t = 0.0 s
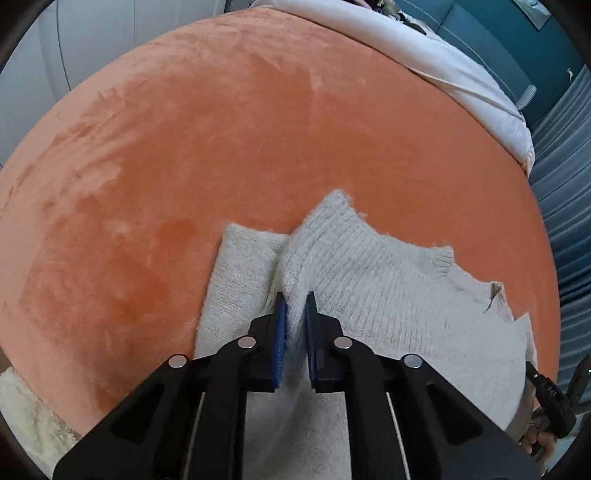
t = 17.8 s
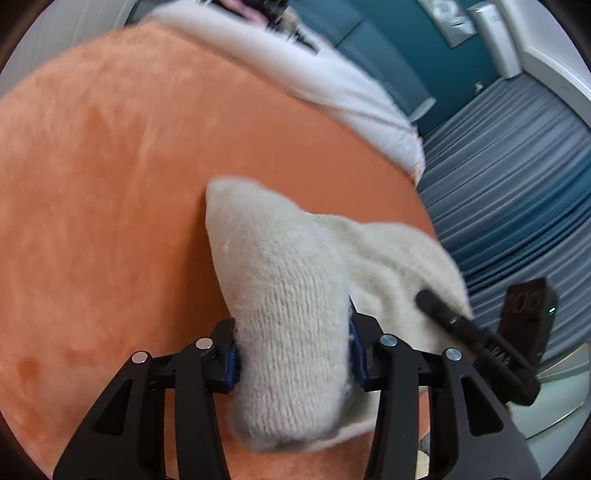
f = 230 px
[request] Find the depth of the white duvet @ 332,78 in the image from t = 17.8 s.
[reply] 72.6 cm
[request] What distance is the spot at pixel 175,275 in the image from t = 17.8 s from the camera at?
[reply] 20.8 cm
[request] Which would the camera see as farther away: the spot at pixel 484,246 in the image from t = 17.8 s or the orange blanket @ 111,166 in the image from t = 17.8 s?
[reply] The spot at pixel 484,246 in the image from t = 17.8 s
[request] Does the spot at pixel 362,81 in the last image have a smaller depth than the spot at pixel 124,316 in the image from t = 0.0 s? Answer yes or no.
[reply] No
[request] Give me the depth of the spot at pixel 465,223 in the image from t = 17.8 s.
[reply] 151.1 cm
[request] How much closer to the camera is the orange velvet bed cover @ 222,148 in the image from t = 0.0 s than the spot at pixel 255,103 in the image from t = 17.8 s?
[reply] 30.5 cm
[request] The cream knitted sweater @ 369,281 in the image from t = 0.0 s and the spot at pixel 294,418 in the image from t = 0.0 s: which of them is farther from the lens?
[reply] The cream knitted sweater @ 369,281 in the image from t = 0.0 s
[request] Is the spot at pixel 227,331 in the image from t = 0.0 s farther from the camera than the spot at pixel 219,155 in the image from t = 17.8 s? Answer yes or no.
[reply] No
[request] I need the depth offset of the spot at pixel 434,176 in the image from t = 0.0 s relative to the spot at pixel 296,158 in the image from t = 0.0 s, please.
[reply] 7.7 cm
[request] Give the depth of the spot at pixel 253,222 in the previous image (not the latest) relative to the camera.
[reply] 17.5 cm
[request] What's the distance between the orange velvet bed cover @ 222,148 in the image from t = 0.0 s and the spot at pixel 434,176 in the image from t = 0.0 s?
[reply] 29.7 cm
